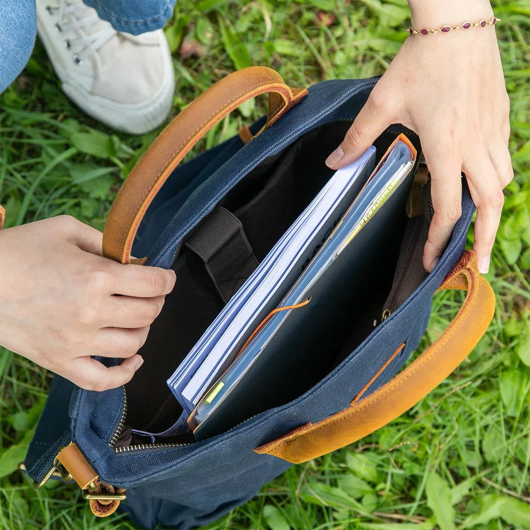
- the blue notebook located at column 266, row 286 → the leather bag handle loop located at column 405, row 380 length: 125 mm.
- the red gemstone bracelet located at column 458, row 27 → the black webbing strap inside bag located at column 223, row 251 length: 256 mm.
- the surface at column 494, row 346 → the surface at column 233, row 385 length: 406 mm.
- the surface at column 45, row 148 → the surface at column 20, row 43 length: 270 mm.
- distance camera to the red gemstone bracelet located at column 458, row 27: 581 mm.
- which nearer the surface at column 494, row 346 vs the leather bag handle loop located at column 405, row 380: The leather bag handle loop located at column 405, row 380.
